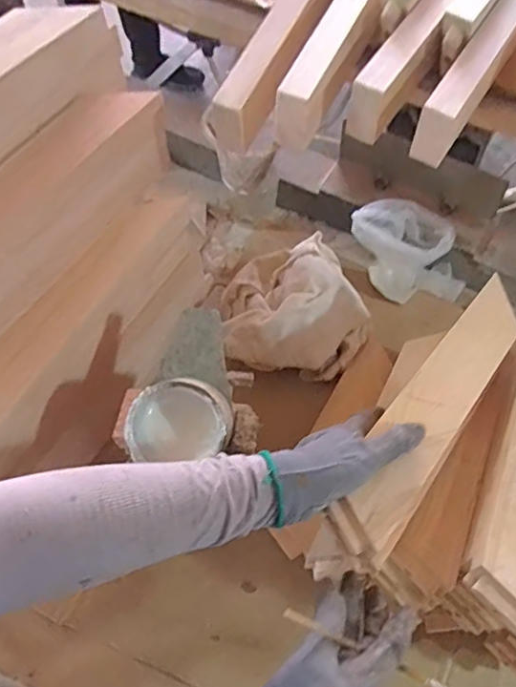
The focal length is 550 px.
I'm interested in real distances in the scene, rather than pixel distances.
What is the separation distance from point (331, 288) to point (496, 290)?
18.8 centimetres

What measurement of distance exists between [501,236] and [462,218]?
6.0 centimetres

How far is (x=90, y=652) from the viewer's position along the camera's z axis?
0.538 metres

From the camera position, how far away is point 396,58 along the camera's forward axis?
529 mm

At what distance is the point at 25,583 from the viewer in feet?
0.983

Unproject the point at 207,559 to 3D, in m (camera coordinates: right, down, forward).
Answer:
(-0.055, 0.237, 0.574)

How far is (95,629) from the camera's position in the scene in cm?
54.9

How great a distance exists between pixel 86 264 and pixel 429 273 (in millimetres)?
455

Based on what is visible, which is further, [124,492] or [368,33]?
[368,33]

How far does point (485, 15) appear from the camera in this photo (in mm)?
547

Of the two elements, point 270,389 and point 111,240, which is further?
point 270,389

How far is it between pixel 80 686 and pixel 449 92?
25.88 inches

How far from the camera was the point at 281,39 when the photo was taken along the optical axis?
56.9 cm

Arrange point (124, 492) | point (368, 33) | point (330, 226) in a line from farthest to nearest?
point (330, 226) → point (368, 33) → point (124, 492)

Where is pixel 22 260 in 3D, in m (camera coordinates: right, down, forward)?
(-0.204, -0.067, 0.533)

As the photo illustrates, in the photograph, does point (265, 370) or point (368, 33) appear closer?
point (368, 33)

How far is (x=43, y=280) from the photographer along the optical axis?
564 mm

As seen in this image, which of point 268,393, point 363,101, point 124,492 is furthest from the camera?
point 268,393

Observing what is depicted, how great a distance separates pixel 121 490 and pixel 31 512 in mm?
51

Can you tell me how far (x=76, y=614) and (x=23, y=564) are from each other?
1.018 feet

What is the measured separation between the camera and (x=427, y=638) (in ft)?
1.729

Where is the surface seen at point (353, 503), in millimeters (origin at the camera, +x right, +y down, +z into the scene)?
(75, 126, 409)

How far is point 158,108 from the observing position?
600 mm
